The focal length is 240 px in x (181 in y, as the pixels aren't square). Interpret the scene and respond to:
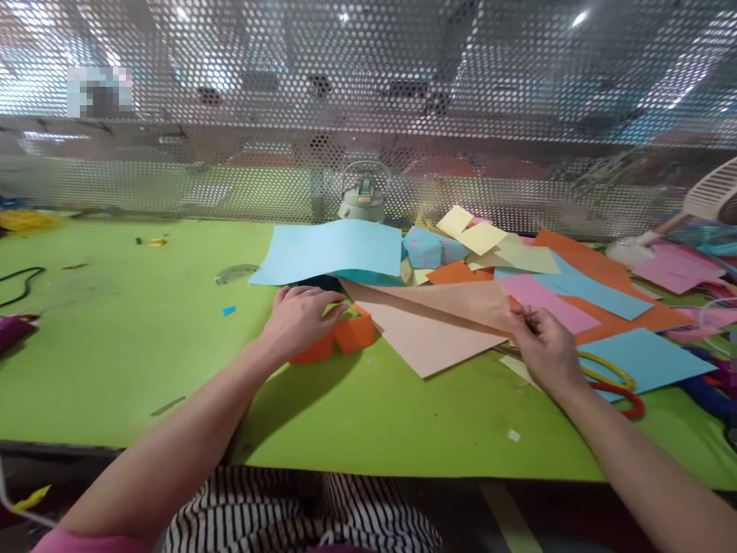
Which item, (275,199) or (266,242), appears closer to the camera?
(266,242)

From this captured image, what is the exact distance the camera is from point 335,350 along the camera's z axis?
1.094ft

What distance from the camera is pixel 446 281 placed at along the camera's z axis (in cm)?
48.4

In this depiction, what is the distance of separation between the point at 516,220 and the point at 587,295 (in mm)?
413

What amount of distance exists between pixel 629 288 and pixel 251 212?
91.8cm

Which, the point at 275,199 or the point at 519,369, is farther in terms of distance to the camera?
the point at 275,199

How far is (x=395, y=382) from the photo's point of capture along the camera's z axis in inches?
12.67

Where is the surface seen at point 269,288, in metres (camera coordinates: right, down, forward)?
(-0.184, 0.029, 0.435)

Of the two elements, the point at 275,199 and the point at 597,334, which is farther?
the point at 275,199

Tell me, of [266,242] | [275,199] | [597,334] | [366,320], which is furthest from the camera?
[275,199]

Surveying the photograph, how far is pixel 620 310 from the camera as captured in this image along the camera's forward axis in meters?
0.479

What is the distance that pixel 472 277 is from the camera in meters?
0.491

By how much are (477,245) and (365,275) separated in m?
0.218

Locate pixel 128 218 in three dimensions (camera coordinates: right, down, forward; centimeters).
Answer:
(-65.2, -20.9, 59.5)

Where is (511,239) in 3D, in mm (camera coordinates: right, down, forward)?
(311, -107, 566)

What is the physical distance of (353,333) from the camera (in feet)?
1.122

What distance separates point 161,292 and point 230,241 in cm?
21.2

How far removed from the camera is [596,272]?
557 mm

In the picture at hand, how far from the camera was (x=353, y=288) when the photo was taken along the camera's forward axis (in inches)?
17.34

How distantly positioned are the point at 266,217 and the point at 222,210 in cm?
14.9

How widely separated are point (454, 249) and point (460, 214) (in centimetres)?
8.6

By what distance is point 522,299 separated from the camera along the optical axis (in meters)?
0.472

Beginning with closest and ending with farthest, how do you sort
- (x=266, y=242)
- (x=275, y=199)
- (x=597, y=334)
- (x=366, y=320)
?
(x=366, y=320), (x=597, y=334), (x=266, y=242), (x=275, y=199)
